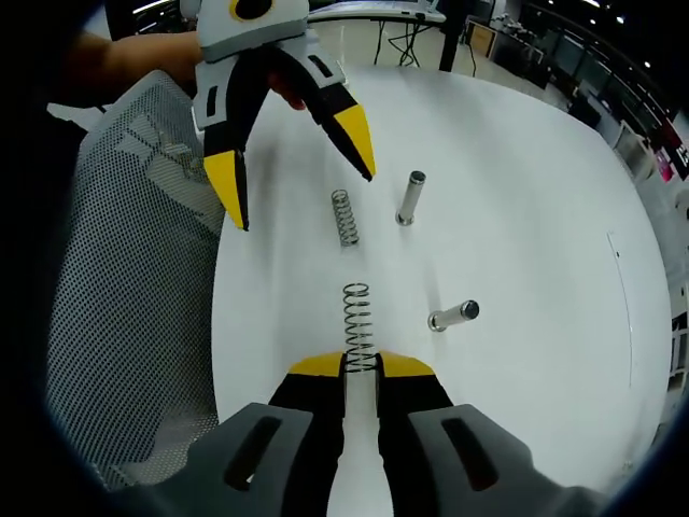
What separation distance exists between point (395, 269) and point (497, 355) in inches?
4.68

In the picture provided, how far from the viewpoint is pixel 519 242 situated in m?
0.195

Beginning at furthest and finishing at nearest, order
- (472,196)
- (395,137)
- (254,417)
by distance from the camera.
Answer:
(395,137) > (472,196) > (254,417)

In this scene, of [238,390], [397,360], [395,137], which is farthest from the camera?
[395,137]

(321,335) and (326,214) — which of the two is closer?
(321,335)

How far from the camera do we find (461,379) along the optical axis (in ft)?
0.480

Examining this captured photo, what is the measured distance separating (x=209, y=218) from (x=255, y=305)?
13.8 cm

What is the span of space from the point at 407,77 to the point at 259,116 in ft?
0.979

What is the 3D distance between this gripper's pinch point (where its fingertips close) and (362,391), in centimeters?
4.3

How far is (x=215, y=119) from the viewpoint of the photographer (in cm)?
10.1

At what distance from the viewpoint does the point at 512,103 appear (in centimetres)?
33.9

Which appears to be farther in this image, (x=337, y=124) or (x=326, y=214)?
(x=326, y=214)

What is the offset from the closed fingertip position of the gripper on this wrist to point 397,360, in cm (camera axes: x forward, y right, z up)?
(-2.7, 1.7, 1.3)

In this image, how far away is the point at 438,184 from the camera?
0.222 metres

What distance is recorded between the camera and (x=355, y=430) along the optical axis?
0.133m

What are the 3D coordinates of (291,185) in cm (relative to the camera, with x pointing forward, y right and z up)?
(22.2, -6.4, 7.2)

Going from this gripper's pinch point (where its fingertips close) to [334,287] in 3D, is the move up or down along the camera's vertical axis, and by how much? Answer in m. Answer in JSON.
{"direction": "up", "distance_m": 0.037}

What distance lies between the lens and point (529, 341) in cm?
15.4

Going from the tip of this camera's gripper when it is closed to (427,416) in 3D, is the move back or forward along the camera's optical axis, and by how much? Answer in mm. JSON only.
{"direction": "back", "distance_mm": 73}

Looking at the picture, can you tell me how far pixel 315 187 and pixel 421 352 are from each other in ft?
0.586

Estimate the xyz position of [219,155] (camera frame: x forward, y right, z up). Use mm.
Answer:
(105, -77, 57)

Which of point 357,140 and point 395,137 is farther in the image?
point 395,137

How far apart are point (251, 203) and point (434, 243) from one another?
0.183 metres

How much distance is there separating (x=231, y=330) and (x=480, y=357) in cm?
20.6

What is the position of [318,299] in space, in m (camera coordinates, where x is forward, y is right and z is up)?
(0.175, -0.028, -0.034)

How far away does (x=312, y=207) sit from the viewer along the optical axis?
0.210 m

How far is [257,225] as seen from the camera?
20.3 cm
